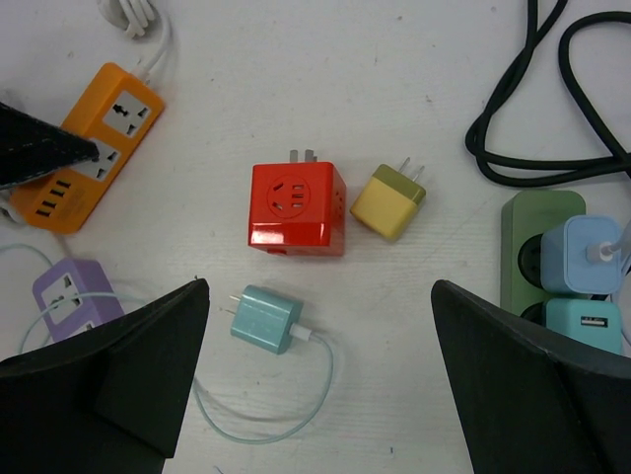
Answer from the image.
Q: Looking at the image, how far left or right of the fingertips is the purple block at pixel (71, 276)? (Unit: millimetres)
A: 217mm to the left
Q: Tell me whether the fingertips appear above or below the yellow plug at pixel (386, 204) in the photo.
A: below
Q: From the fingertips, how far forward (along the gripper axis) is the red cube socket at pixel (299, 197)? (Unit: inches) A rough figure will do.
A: 4in
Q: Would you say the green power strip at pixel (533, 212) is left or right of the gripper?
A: right
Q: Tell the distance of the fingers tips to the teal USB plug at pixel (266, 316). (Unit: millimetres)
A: 151mm
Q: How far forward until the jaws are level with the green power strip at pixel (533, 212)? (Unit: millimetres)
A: 98mm
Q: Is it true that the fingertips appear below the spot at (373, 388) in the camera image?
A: no
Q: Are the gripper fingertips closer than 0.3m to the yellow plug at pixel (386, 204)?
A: yes
